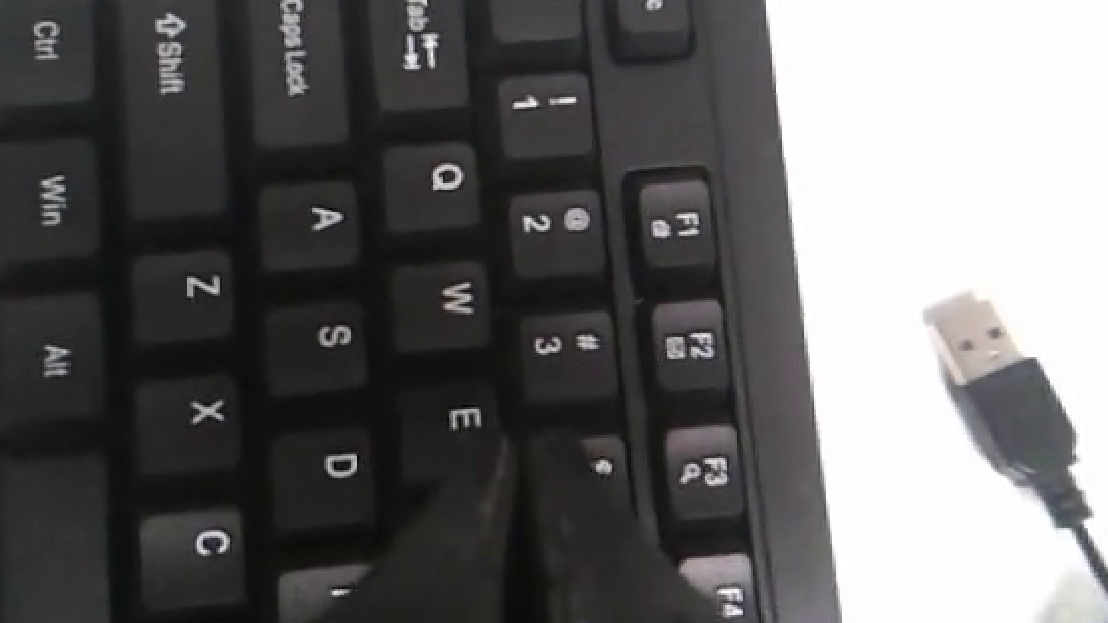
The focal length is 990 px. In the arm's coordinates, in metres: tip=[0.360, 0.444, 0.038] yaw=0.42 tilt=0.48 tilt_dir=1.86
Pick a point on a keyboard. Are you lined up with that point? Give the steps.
Keyboard: at (264, 228)
Where the gripper would land: (502, 527)
Offset right in the image ~ -0.036 m
Offset up in the image ~ 0.045 m
Image right, in the arm's axes = (cos(yaw), sin(yaw)) = (cos(0.42), sin(0.42)) = (0.913, 0.408)
Image up, in the arm's axes = (-sin(yaw), cos(yaw)) = (-0.408, 0.913)
Move = offset right * image right + offset up * image up = -0.036 * (0.913, 0.408) + 0.045 * (-0.408, 0.913) = (-0.051, 0.026) m
Target = tip + move = (0.360, 0.444) + (-0.051, 0.026) = (0.309, 0.470) m
Distance to move = sqrt((-0.051)**2 + 0.026**2) = 0.057 m
Lined up (within 0.02 m)? 0.057 >= 0.02, so no
